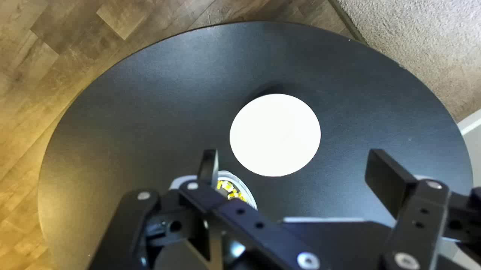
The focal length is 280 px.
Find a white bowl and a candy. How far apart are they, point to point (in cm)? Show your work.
White bowl: at (275, 135), depth ≈ 55.9 cm
Candy: at (228, 186), depth ≈ 61.5 cm
Offset in the image plane ≈ 15.1 cm
Depth offset = 61.5 - 55.9 = 5.6 cm
Distance = √(offset in the image plane² + depth offset²) = √(15.1² + 5.6²) = 16.1 cm
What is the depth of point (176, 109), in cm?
54.9
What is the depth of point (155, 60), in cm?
52.0
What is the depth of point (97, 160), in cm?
59.6
